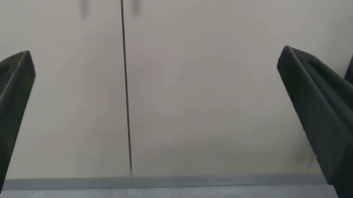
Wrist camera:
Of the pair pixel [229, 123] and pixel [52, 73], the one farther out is pixel [229, 123].
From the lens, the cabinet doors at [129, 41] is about 54.1 centimetres away.
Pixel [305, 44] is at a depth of 58.5 centimetres.
